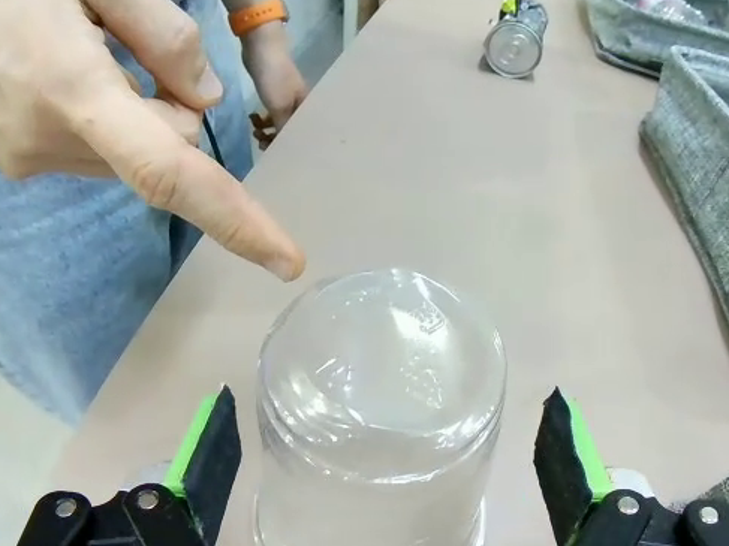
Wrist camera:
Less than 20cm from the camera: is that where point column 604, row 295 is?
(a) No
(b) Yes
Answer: (a) No
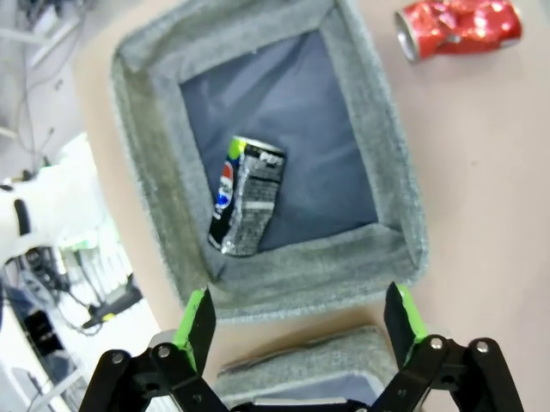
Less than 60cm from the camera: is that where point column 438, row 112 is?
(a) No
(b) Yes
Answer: (b) Yes
